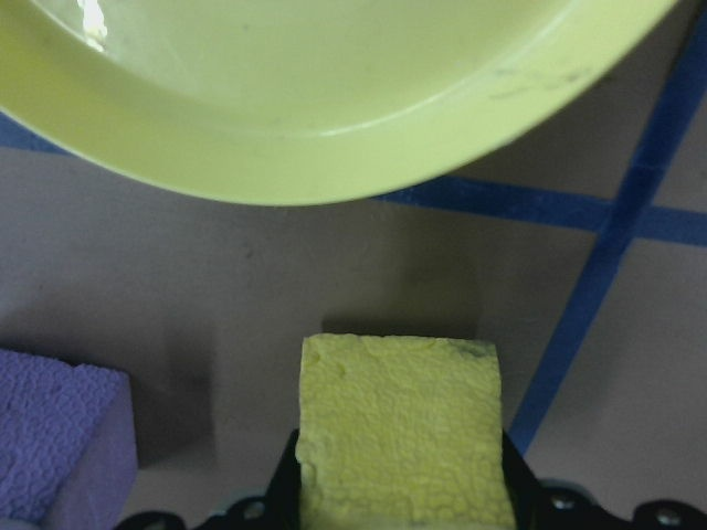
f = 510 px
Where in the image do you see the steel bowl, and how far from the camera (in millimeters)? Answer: I can't see the steel bowl here.
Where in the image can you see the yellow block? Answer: (398, 430)
